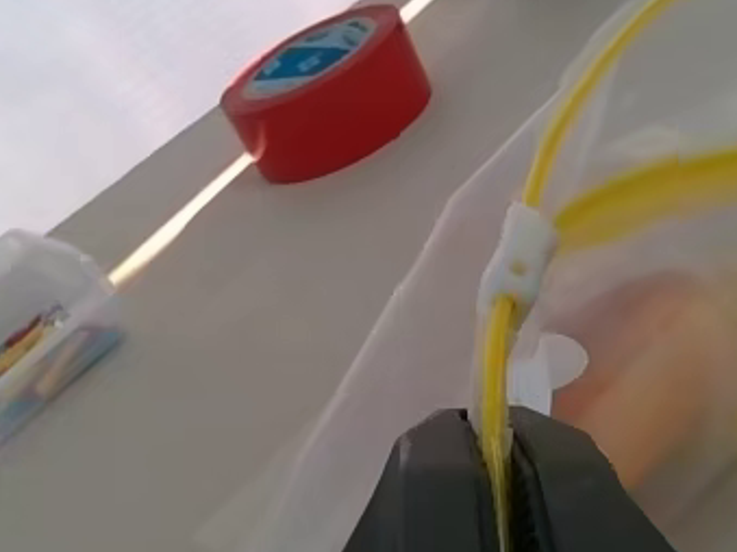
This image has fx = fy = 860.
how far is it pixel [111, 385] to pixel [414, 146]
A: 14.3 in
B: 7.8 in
B

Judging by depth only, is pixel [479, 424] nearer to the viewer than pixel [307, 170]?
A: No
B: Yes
B

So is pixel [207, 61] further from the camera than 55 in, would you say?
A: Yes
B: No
B

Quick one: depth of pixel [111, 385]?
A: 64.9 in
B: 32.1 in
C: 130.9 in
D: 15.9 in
D

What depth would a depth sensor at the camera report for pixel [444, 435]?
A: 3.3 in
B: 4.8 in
A

